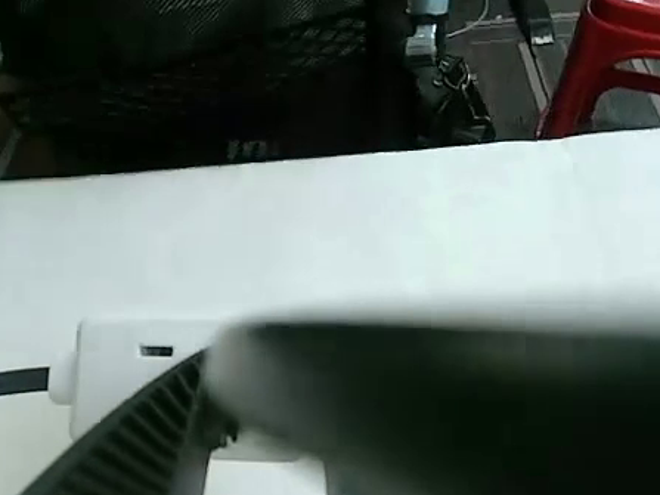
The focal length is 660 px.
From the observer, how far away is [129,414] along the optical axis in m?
0.105

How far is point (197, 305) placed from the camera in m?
0.344

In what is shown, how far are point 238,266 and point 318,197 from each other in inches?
2.59

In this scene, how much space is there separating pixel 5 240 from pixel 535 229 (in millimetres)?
305

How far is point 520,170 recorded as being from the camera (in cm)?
38.5

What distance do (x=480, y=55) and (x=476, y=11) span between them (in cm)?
21.9

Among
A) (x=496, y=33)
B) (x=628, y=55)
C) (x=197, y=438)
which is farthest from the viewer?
(x=496, y=33)

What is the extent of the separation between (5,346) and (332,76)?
43.1 cm

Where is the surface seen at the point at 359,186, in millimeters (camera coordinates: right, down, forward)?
(17, -35, 392)

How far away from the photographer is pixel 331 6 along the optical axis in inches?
24.17

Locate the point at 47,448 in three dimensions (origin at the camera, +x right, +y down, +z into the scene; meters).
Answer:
(-0.129, 0.092, 0.296)

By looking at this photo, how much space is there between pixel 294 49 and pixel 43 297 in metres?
0.381

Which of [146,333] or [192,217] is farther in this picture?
[192,217]

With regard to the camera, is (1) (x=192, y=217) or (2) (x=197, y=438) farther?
(1) (x=192, y=217)

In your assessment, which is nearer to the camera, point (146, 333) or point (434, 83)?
point (146, 333)

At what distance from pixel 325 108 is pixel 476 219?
365 millimetres

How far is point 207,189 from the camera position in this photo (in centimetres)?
40.5

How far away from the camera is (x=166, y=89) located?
689 mm

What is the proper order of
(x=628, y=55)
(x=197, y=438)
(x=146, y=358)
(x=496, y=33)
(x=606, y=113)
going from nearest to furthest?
1. (x=197, y=438)
2. (x=146, y=358)
3. (x=628, y=55)
4. (x=606, y=113)
5. (x=496, y=33)

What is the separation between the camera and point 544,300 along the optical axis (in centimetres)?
32.2

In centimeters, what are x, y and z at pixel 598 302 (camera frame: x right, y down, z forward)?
(12.6, 2.6, 31.9)

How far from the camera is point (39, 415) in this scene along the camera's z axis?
0.308 metres

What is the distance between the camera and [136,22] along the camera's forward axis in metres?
0.638
